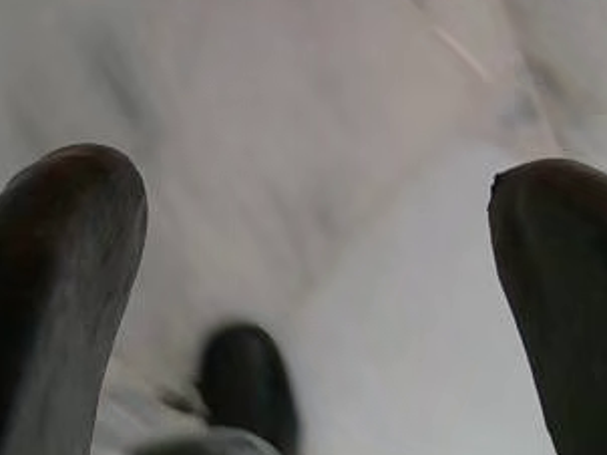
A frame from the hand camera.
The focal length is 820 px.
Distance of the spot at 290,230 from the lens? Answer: 65.2 cm.
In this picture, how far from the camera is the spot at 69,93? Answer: 65.4 cm.
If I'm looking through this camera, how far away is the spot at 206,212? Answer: 65.4 cm.
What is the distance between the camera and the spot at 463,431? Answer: 65.2 cm.
